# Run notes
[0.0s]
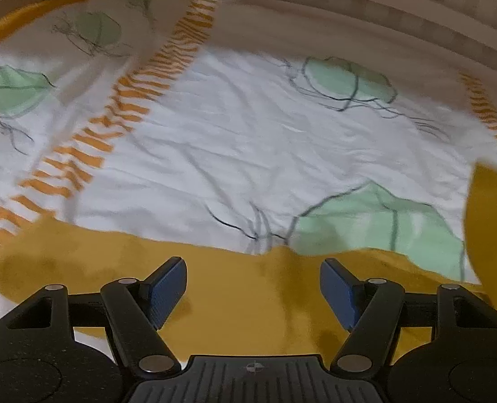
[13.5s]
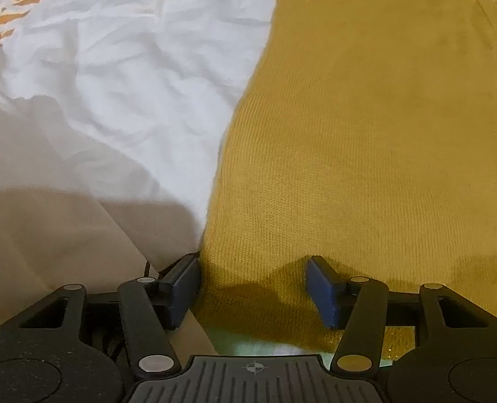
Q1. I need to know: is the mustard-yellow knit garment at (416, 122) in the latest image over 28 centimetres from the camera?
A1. no

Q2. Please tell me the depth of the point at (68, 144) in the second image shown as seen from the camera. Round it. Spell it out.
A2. nineteen centimetres

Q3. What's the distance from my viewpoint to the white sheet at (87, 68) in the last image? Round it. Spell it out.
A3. twenty-three centimetres

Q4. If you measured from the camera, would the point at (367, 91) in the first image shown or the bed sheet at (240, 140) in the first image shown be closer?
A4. the bed sheet at (240, 140) in the first image shown

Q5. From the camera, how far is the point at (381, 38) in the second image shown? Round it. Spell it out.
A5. twenty-one centimetres

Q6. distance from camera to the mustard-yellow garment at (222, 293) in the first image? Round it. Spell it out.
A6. thirty-one centimetres

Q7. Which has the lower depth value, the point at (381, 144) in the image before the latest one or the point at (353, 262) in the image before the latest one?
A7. the point at (353, 262) in the image before the latest one

